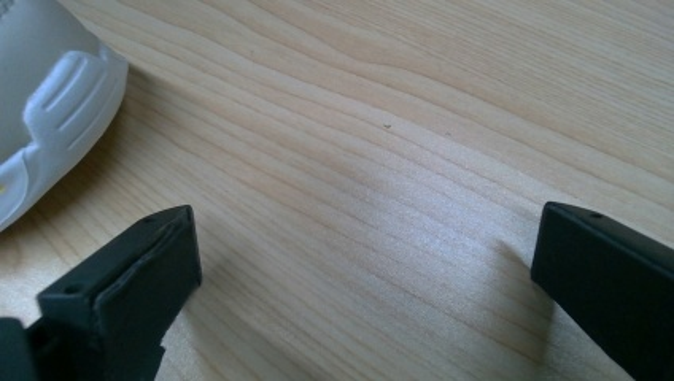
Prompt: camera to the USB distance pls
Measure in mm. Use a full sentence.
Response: I don't see the USB anywhere in the frame.

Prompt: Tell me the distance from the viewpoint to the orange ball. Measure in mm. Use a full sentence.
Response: I can't find the orange ball in this picture.

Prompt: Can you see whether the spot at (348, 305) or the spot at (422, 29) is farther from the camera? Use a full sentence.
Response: Of the spot at (348, 305) and the spot at (422, 29), the camera is farther from the spot at (422, 29).

